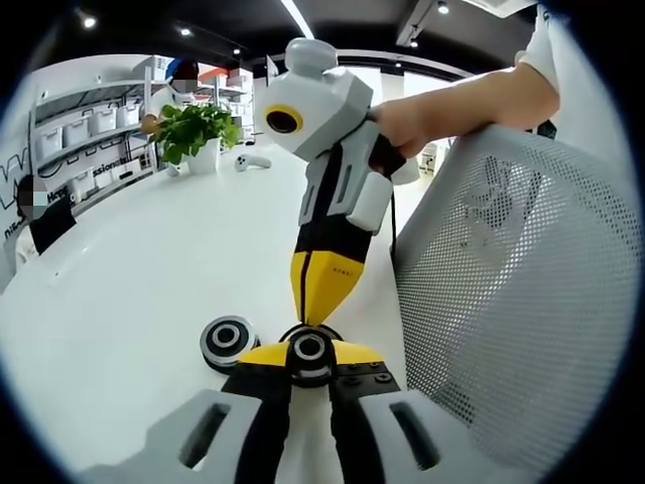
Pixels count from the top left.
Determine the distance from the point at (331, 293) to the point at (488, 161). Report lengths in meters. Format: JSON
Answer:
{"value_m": 0.194}
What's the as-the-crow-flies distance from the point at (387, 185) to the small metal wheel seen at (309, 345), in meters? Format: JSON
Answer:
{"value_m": 0.109}
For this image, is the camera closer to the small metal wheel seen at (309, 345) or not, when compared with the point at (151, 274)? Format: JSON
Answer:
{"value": true}
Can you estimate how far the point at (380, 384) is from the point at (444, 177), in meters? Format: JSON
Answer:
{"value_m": 0.220}
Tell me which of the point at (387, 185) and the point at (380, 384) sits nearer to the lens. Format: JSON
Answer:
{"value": "point at (380, 384)"}
